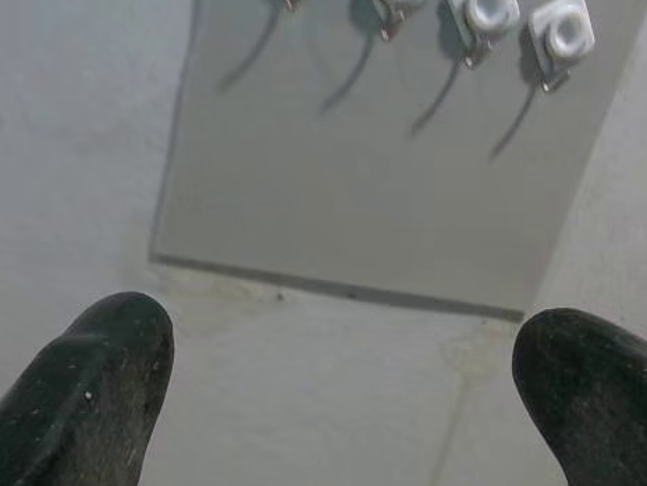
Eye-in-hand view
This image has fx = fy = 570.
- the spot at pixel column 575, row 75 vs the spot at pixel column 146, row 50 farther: the spot at pixel column 575, row 75
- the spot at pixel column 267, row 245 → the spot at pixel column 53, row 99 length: 15.7 cm
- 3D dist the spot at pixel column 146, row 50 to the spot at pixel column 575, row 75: 28.4 cm
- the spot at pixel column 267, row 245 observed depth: 38.3 cm
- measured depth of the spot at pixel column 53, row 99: 32.5 cm
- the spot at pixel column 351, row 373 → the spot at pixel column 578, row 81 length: 26.5 cm
